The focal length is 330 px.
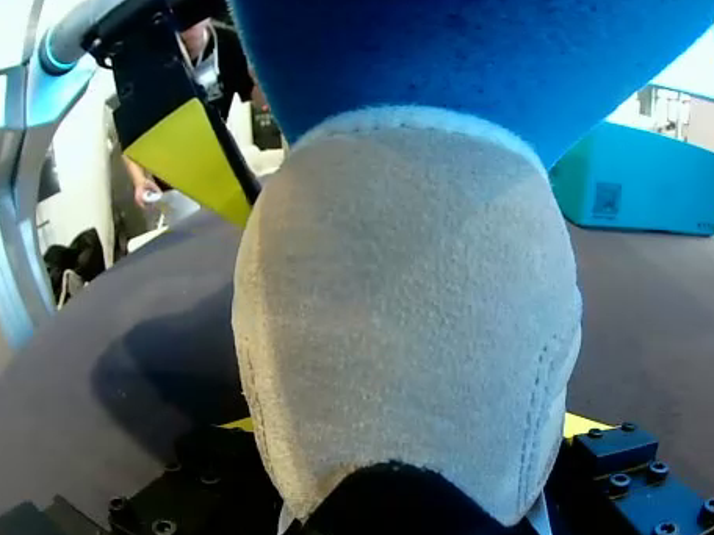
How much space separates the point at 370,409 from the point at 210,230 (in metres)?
0.473

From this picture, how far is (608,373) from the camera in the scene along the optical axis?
0.134 m

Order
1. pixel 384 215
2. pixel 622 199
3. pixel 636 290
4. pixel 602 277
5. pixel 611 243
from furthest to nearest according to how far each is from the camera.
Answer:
pixel 622 199, pixel 611 243, pixel 602 277, pixel 636 290, pixel 384 215

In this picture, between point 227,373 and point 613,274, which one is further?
point 613,274

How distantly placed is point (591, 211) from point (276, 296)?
413 millimetres

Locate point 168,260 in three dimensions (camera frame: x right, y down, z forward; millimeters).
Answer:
(-239, -12, 367)

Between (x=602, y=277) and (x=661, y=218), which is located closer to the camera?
(x=602, y=277)

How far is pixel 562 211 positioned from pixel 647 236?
0.127 m

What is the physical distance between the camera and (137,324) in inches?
9.37

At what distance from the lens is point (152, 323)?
238mm

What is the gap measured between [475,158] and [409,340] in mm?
31

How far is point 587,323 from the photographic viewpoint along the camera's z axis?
17.7 cm

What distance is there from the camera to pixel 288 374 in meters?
0.055

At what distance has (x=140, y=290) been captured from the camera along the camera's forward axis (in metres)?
0.299

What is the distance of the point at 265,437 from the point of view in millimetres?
61

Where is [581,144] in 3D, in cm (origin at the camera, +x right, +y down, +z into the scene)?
(26.6, -15.9, 31.5)

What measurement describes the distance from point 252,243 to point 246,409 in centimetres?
12.4

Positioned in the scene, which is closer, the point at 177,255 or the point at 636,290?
the point at 636,290

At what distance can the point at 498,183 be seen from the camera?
48mm

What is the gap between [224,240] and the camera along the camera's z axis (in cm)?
40.7

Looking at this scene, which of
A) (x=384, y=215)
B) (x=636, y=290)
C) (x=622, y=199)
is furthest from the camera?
(x=622, y=199)

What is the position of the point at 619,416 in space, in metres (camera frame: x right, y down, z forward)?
(0.121, 0.071, 0.107)

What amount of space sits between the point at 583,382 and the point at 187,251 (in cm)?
43.3
